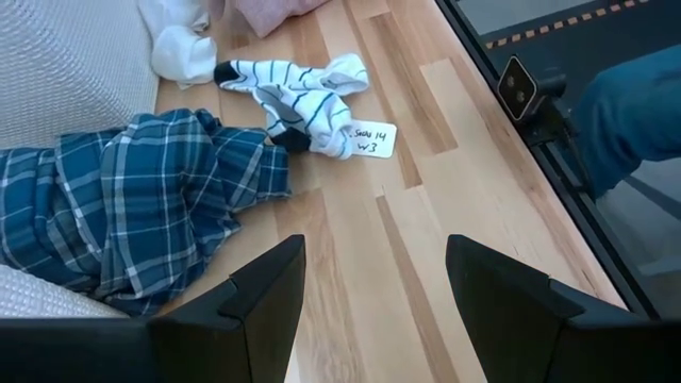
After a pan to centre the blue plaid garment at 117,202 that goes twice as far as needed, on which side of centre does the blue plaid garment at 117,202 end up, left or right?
right

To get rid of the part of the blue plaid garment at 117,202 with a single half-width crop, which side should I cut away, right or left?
left

